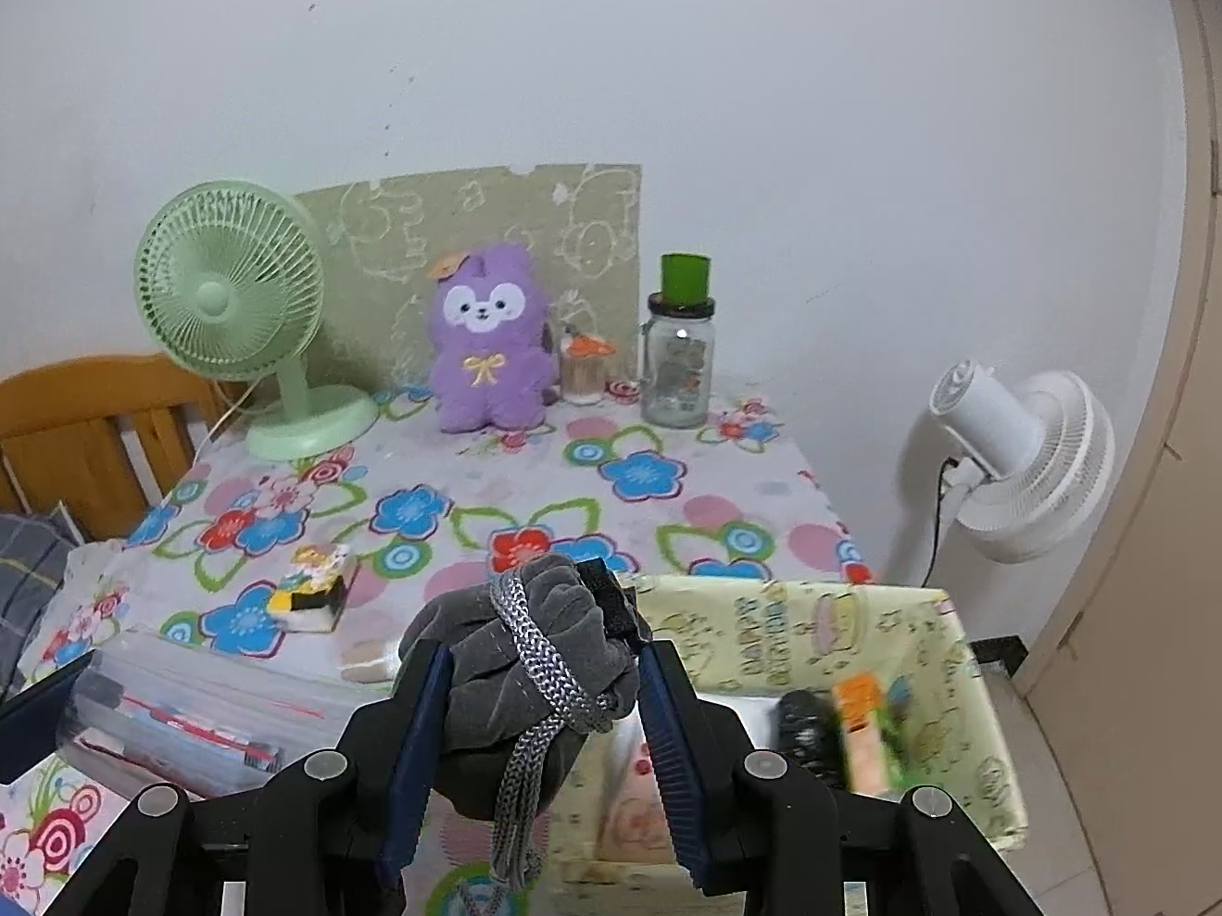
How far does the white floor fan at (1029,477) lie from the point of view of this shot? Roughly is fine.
0.53 metres
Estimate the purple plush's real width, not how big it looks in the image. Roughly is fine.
0.13 metres
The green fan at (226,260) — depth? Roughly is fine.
0.43 metres
